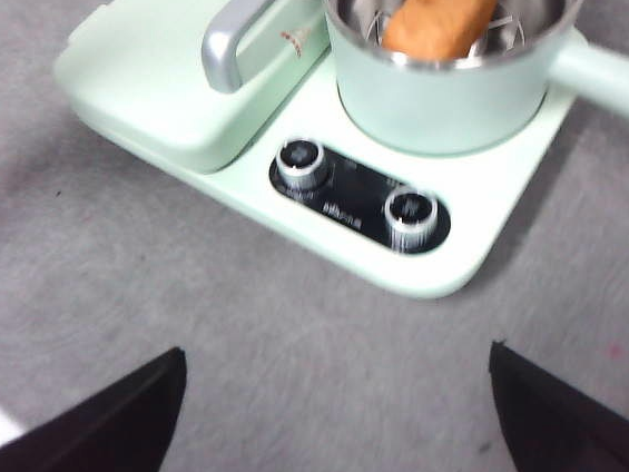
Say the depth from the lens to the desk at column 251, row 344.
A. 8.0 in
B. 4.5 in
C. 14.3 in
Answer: C
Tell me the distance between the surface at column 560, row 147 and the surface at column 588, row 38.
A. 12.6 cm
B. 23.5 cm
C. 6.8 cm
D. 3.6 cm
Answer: A
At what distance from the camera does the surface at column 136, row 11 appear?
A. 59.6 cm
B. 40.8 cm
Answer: B
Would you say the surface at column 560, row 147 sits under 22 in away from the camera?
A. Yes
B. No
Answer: A
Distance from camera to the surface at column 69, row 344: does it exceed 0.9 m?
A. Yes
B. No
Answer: B
